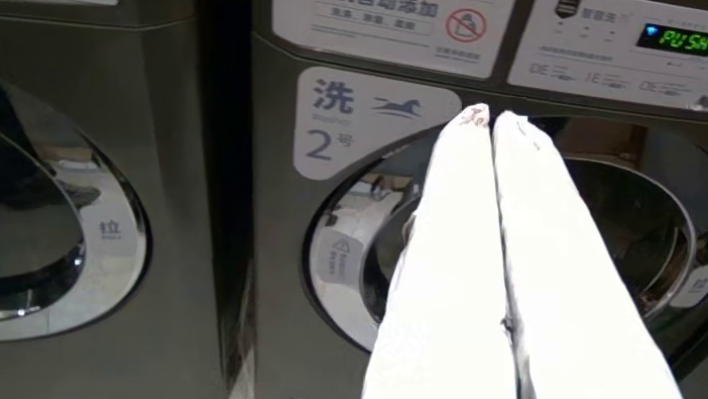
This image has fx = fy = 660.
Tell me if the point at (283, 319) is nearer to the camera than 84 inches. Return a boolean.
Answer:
true
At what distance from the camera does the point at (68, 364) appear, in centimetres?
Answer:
~105.6 centimetres
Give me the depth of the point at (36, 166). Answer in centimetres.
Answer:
~72.3 centimetres
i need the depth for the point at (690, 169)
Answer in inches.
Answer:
~26.0 inches
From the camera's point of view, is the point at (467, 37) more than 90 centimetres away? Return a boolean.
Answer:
false
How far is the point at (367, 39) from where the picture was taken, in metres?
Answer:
~0.554 metres
